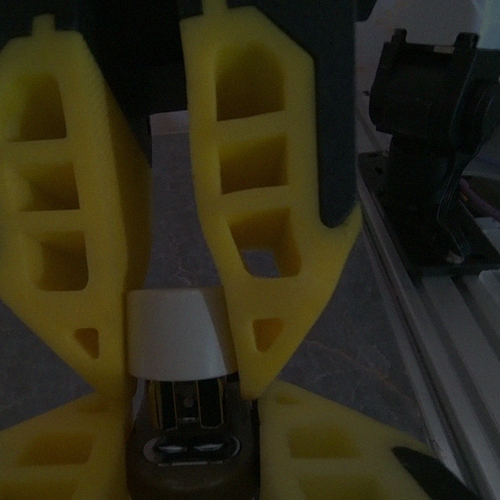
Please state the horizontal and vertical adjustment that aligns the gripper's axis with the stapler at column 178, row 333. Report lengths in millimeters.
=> 3 mm to the left, 30 mm up
